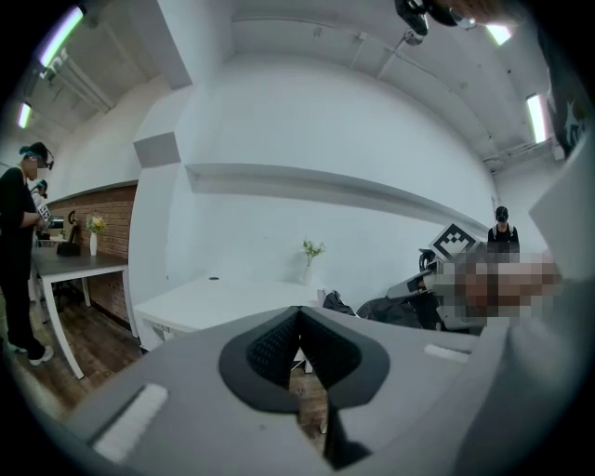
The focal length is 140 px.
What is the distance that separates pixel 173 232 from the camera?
2.309ft

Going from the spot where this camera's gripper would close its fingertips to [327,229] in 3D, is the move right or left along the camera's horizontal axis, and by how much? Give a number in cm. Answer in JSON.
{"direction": "right", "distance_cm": 20.2}

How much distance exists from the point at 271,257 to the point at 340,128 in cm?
102.2

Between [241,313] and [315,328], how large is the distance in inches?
18.07

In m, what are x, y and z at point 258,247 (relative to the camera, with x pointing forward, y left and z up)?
(0.905, 0.253, -0.071)

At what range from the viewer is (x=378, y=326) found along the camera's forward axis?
0.226ft

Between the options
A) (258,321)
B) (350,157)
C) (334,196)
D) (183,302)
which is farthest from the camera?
(334,196)

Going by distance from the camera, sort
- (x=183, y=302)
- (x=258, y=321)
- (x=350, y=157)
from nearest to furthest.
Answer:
(x=258, y=321)
(x=183, y=302)
(x=350, y=157)

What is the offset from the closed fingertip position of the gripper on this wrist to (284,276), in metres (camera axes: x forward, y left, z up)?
(0.804, 0.090, -0.212)

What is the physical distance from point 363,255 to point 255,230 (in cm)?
79.5

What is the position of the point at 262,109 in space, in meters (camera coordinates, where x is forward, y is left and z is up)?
(0.773, 0.245, 0.906)

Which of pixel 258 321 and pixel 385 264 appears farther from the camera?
pixel 385 264

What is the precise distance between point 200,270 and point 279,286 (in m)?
0.576

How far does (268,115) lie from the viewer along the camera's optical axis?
0.776 meters

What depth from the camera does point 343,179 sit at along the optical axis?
887mm

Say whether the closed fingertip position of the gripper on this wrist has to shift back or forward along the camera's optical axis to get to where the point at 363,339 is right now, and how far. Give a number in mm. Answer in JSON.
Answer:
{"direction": "back", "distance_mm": 52}

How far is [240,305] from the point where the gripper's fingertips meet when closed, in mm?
503

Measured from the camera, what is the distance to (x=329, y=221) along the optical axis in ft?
3.141

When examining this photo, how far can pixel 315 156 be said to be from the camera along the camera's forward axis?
79.9 centimetres

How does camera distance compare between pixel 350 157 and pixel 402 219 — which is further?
pixel 402 219

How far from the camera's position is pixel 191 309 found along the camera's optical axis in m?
0.393

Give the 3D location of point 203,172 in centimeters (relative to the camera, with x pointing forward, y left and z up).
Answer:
(84.6, 67.6, 46.5)

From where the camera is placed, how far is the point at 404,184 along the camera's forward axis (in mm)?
869

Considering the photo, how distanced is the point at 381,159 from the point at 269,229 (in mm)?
950

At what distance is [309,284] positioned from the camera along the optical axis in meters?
0.830

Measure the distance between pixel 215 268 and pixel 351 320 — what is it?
99.9 centimetres

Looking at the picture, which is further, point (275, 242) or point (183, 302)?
point (275, 242)
